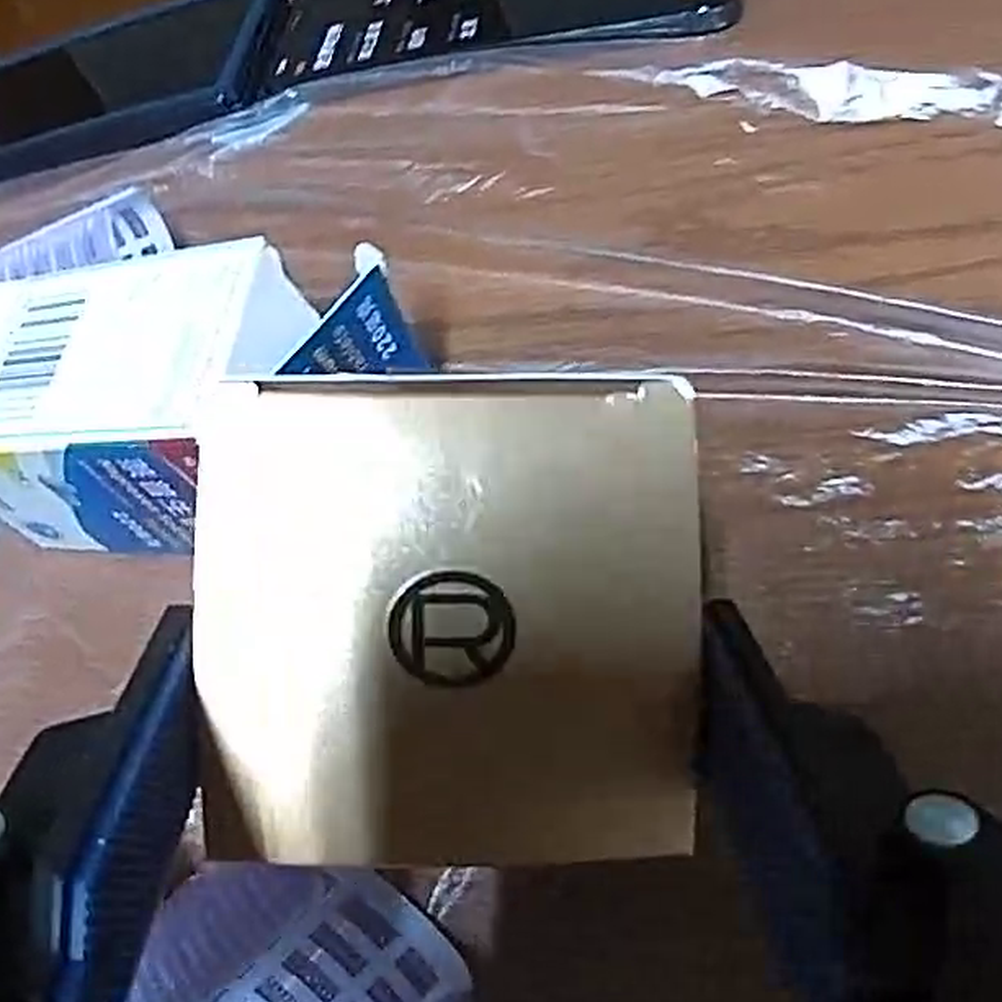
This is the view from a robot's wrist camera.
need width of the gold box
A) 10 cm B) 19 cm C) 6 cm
C)
